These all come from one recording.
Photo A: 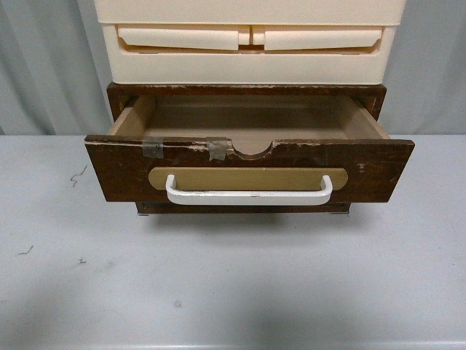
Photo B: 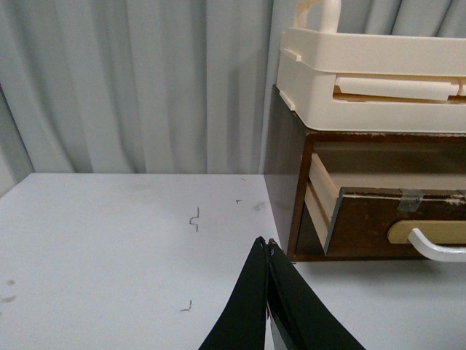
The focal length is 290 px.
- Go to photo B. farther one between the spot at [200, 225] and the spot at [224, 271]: the spot at [200, 225]
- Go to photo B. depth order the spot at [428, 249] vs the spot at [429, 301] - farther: the spot at [429, 301]
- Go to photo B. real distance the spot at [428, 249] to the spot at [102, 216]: 0.501 m
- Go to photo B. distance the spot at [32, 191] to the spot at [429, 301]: 0.734 m
